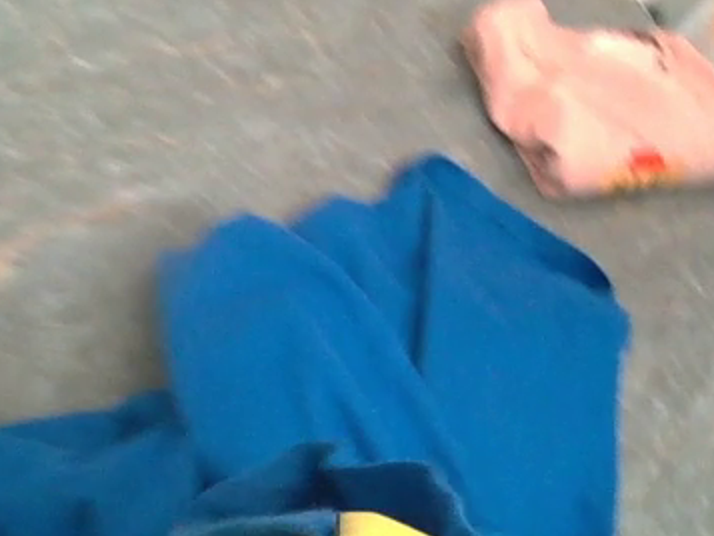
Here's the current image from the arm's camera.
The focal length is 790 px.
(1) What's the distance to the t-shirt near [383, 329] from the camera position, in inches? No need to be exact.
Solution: Depth: 15 inches.
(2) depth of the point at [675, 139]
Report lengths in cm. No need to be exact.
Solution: Approximately 62 centimeters.
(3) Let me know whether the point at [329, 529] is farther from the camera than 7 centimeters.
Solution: yes
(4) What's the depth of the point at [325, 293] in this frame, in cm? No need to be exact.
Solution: Roughly 36 centimeters.
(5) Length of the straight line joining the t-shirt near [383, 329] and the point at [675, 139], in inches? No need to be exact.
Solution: Straight line: 14 inches.
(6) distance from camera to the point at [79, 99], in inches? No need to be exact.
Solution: Close to 17 inches.
